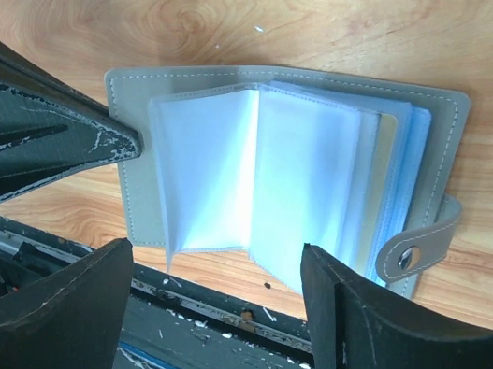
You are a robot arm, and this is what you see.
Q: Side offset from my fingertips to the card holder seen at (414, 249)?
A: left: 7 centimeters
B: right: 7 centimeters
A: B
